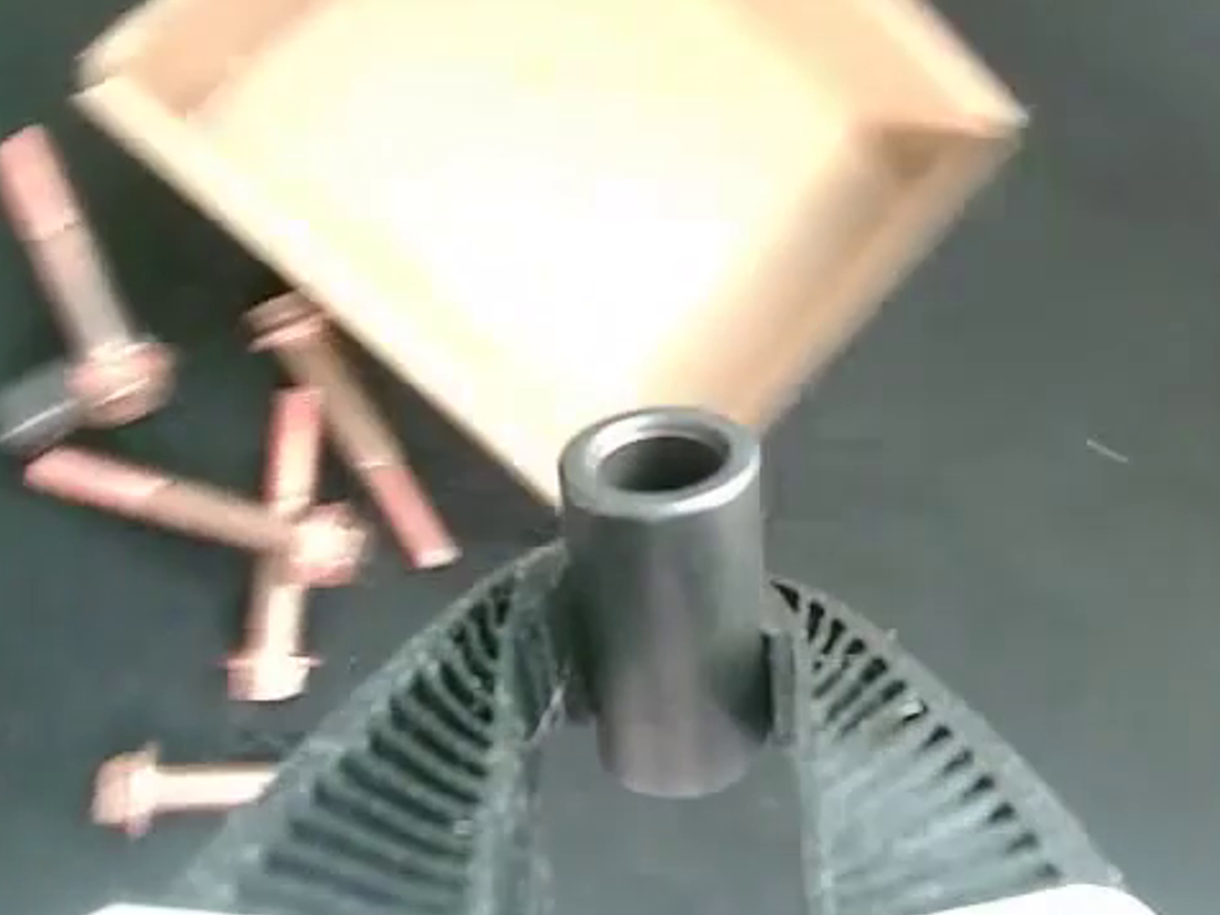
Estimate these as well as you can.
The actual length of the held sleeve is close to 0.042 m.
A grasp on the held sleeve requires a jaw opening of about 0.019 m.
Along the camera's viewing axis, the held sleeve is 0.108 m out.
